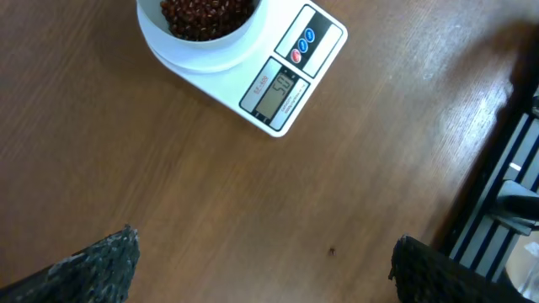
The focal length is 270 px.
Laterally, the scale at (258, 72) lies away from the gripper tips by 12 mm left.
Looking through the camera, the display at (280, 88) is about 310 mm away.
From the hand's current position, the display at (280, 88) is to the right.
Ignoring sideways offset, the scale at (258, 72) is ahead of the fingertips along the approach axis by 243 mm.
